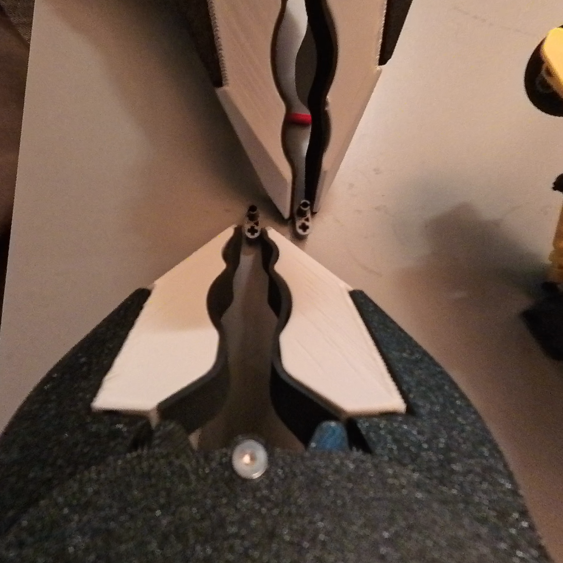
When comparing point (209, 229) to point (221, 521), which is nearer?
point (221, 521)

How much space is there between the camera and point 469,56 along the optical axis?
18.3 centimetres

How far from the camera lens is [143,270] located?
0.147 m

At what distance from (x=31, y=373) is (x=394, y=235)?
18.2 cm

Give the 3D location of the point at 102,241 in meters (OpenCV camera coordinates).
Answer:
(-0.089, -0.020, 0.147)

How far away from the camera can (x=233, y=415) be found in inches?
5.54

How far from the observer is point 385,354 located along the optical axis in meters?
0.079

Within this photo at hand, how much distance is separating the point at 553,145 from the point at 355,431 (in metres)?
0.201

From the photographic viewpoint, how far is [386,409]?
0.223 feet

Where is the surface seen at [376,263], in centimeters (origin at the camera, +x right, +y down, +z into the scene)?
(4.5, -1.0, 15.8)

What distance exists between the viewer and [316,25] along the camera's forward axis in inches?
4.44

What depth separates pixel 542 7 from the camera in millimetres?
192

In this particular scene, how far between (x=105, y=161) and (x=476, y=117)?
0.203 m

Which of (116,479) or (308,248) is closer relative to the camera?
(116,479)

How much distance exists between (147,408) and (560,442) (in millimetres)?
177

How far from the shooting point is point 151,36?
167mm

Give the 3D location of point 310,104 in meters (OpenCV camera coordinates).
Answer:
(0.011, -0.075, 0.129)

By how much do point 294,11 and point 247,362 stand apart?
0.202 metres

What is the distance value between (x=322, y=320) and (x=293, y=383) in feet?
0.069

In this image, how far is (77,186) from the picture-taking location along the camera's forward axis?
15.0cm
